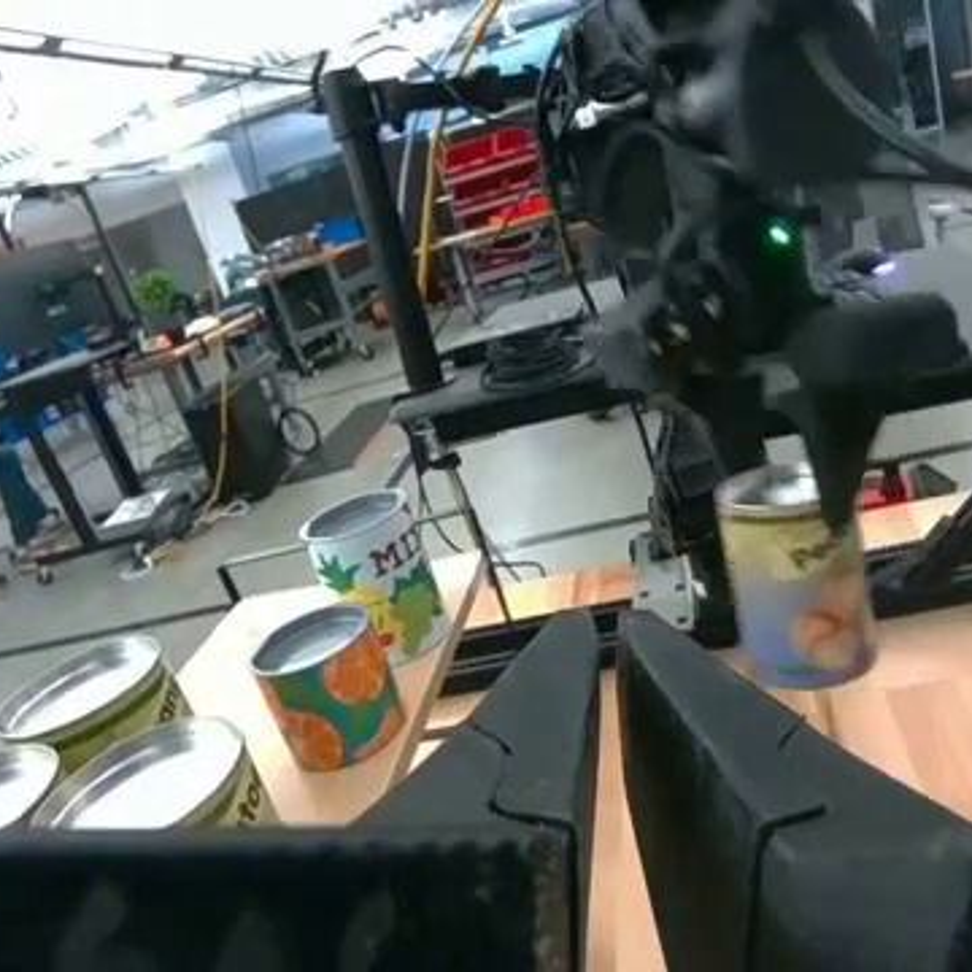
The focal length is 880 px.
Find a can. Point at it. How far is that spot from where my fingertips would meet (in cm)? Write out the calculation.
Where the fingertips would meet: pixel (606, 647), depth ≈ 11.0 cm
Can: pixel (803, 573), depth ≈ 42.3 cm
Forward = object depth - fingertip depth = 42.3 - 11.0 = 31.3 cm
Right of the fingertips ≈ 12.4 cm
Down from the fingertips ≈ 1.9 cm
Total distance = √(forward² + right² + down²) = √(31.3² + 12.4² + 1.9²) = 33.7 cm
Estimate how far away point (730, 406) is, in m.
0.470
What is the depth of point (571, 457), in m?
3.747
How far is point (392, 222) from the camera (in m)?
1.063
